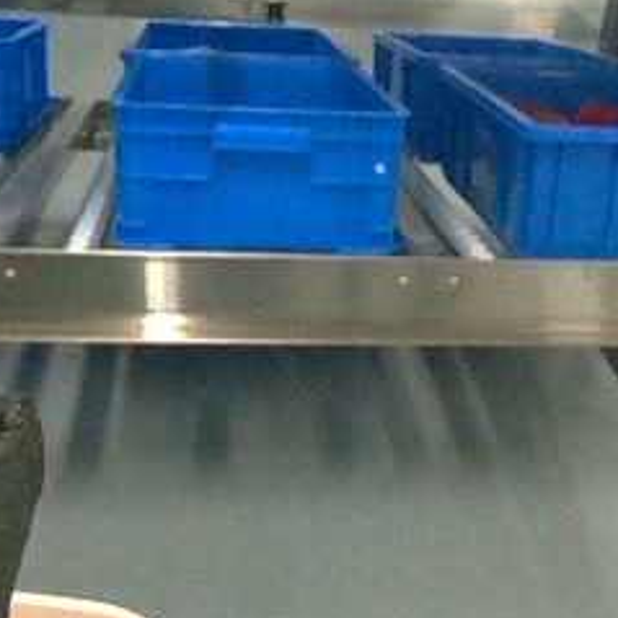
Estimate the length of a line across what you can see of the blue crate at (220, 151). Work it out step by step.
Actual size ≈ 31.2 cm
Endpoints: (116, 149), (398, 155)
Apparent size = √((398 - 116)² + (155 - 149)²) = 282 px
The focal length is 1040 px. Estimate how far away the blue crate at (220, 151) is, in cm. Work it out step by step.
Depth = focal length × actual size / apparent size = 1040 × 31.2 / 282 = 115.1 cm
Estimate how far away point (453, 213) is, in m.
1.428
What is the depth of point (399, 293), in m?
1.161
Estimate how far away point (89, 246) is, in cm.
122.1
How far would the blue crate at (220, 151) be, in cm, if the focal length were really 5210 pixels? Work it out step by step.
Depth = focal length × actual size / apparent size = 5210 × 31.2 / 282 = 576.4 cm
